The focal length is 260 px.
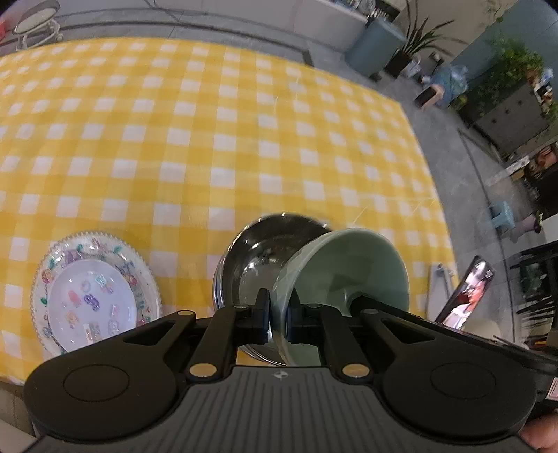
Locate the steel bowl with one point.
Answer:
(259, 254)

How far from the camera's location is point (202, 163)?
0.920 ft

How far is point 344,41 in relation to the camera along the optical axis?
1.30 m

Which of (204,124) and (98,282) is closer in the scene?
(98,282)

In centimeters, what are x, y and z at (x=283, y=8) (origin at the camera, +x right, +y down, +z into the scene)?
(2.2, -128.2, 107.7)

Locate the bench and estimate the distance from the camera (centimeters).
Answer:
(216, 139), 29.9 centimeters

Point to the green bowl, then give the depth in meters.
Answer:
(343, 269), 0.159 meters

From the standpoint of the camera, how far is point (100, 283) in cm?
19.2

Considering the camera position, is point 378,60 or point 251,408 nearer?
point 251,408

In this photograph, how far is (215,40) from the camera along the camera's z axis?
0.97 metres

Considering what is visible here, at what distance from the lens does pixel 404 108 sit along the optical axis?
55.00 inches

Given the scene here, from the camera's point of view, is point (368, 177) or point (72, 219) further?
point (368, 177)

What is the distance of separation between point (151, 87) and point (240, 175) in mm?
189

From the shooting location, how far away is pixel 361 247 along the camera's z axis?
0.496 ft

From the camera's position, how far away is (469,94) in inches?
68.66

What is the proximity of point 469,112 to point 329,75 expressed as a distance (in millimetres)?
2396

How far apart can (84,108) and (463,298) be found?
58.4 centimetres

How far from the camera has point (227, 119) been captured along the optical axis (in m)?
0.32

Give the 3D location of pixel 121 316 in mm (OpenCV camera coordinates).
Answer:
(-140, 75, 191)

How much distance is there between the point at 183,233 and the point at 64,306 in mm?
143

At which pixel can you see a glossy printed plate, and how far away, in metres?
(93, 289), 0.187 metres
